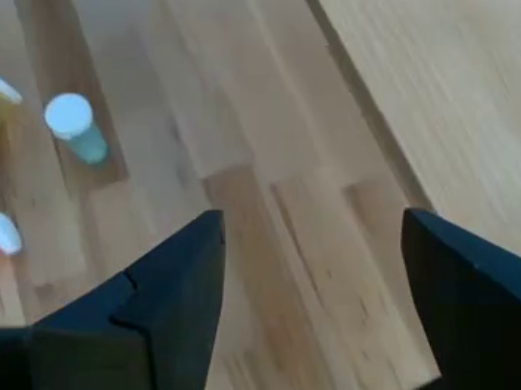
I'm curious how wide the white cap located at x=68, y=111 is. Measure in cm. 2.5cm
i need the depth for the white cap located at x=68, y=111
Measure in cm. 28.4cm
